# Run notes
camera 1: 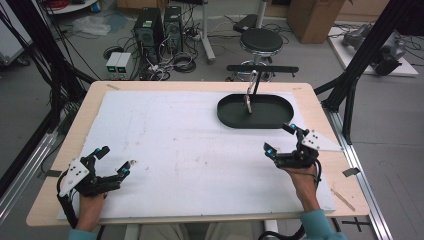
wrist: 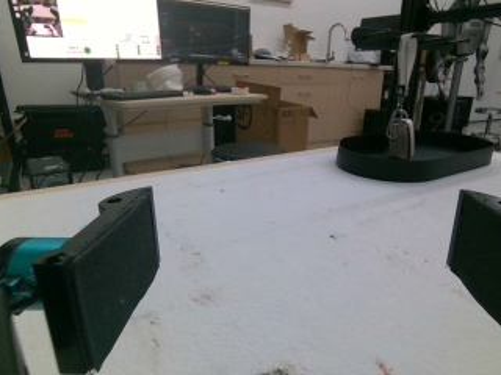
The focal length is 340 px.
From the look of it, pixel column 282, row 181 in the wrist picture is 446 millimeters from the camera.
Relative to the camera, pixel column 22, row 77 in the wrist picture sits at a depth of 2235 millimeters.
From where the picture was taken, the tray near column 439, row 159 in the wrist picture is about 425 millimeters away.
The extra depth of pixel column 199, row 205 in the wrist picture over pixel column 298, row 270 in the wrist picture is 129 millimeters.
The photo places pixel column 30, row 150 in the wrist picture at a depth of 1893 millimeters.
